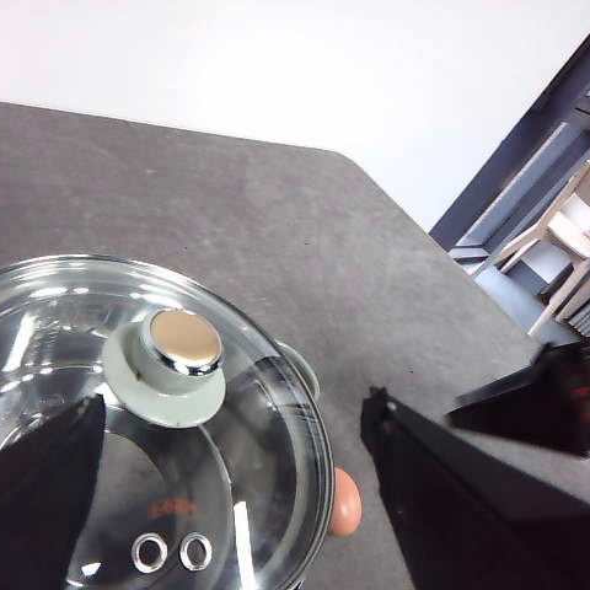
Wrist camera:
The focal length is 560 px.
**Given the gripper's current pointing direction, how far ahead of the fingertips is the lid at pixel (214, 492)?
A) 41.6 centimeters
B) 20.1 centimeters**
B) 20.1 centimeters

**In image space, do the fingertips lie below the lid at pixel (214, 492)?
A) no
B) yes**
A) no

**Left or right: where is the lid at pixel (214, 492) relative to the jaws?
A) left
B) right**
A) left

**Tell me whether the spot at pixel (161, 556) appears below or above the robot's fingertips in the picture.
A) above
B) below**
B) below

